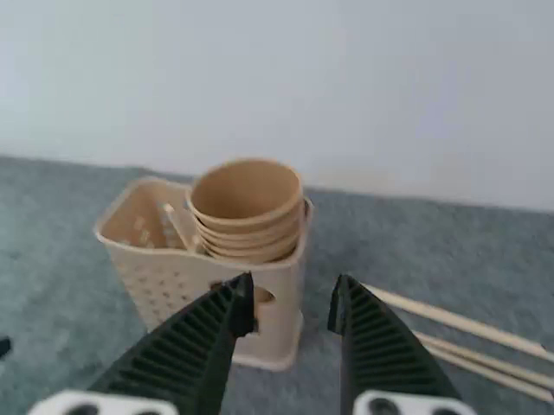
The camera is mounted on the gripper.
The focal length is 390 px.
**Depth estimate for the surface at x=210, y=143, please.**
About 60.2 cm

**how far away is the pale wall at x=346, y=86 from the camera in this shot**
About 50.3 cm

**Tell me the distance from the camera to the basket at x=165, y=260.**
About 29.3 cm

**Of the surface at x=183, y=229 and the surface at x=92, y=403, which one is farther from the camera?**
The surface at x=183, y=229

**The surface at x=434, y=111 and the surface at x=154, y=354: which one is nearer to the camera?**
The surface at x=154, y=354

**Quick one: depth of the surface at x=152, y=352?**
About 8.8 cm

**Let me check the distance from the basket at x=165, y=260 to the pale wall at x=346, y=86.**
About 33.3 cm

